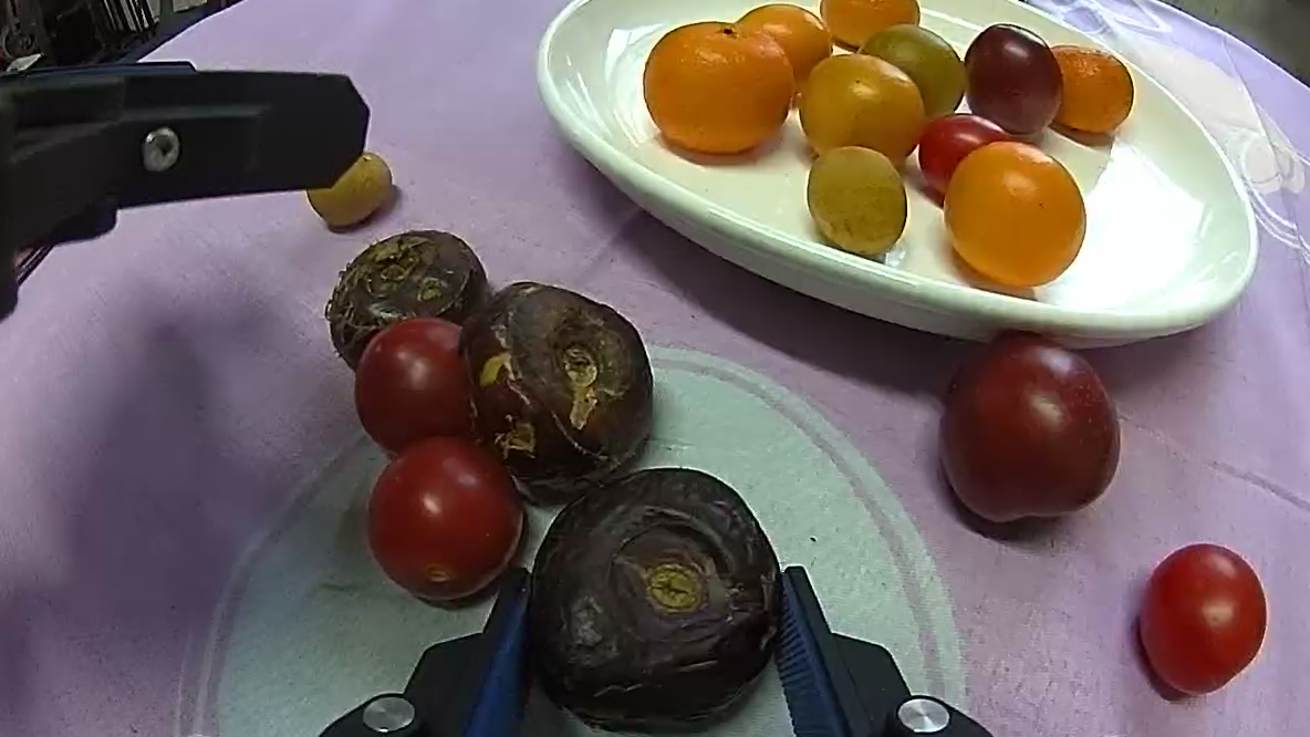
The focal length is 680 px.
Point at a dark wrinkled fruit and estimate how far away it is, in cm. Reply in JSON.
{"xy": [652, 611], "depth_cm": 10.4}
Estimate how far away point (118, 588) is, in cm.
12.4
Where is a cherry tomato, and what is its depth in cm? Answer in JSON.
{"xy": [412, 382], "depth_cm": 12.9}
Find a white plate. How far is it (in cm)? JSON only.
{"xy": [1167, 251], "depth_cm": 17.6}
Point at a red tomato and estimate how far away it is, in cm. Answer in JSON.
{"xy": [443, 511], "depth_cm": 11.3}
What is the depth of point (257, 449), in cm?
14.9
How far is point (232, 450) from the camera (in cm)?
14.9
